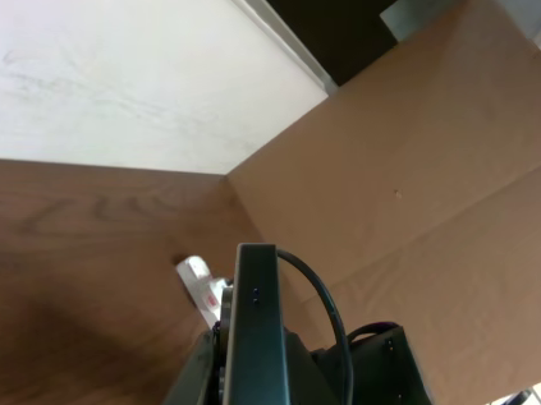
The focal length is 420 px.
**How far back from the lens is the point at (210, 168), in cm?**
It's roughly 106.4 cm from the lens.

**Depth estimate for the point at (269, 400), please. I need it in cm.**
I'd estimate 6.6 cm.

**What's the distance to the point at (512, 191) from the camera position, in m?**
Approximately 0.903 m.

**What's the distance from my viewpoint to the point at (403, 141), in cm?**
It's roughly 99.5 cm from the lens.

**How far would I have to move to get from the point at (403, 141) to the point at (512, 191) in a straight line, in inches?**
10.1 in or so.

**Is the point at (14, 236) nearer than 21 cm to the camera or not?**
No

